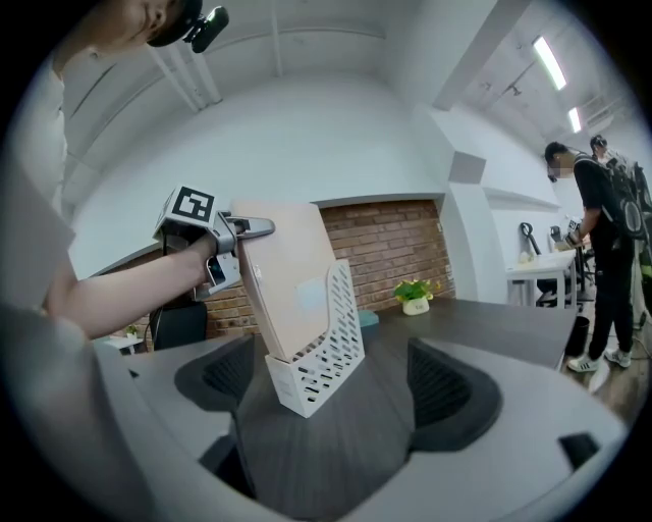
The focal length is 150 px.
Query: How far away from the viewer does the spot at pixel (465,240) sit? No need to be exact. Spell it out.
Result: Eighty-one centimetres
Query: Compute the depth of the spot at pixel (358,219) in camera coordinates. No need to be exact. Spell it out.
Result: Ninety-four centimetres
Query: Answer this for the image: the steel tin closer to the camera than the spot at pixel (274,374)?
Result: Not in this picture
